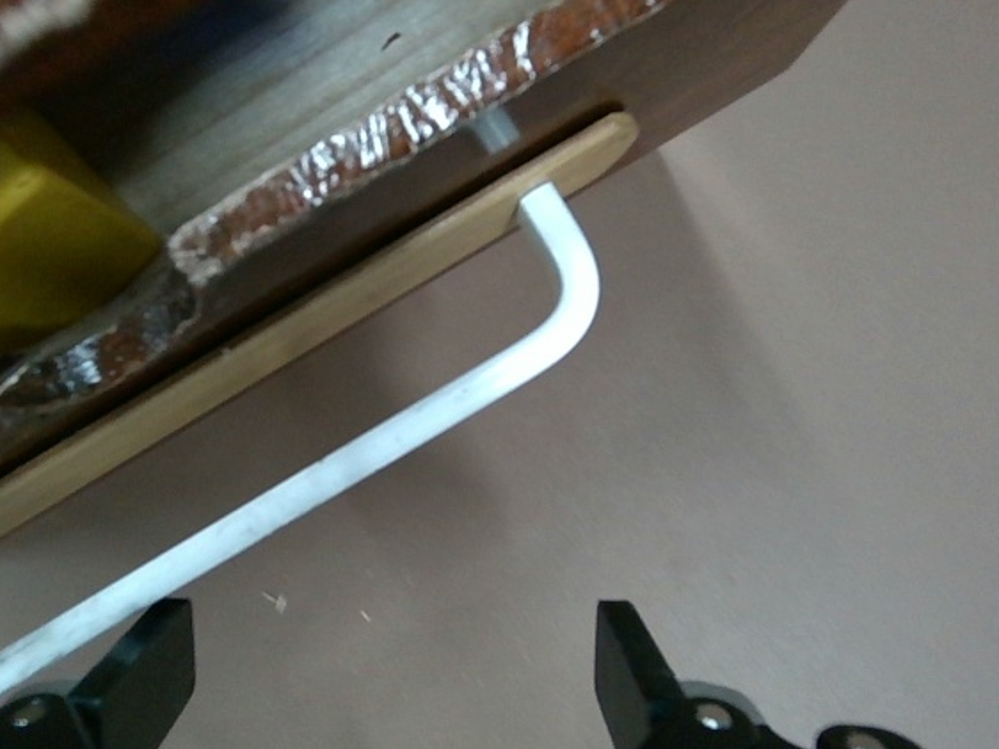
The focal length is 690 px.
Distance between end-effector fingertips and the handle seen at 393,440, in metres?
0.06
